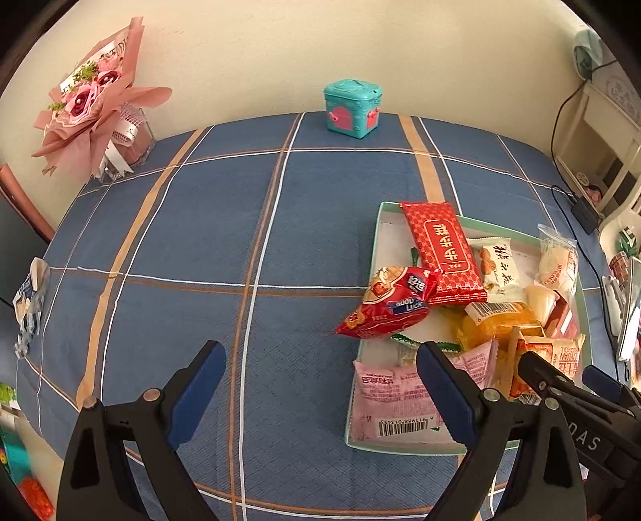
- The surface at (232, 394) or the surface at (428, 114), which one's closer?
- the surface at (232, 394)
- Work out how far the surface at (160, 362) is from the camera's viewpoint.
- about 20.4 centimeters
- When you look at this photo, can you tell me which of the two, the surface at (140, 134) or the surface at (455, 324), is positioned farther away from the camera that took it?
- the surface at (140, 134)
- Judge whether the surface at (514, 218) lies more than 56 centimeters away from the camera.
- no
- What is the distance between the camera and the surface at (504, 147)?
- about 35.7 centimeters
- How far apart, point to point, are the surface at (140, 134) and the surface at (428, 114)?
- about 63.4 centimeters
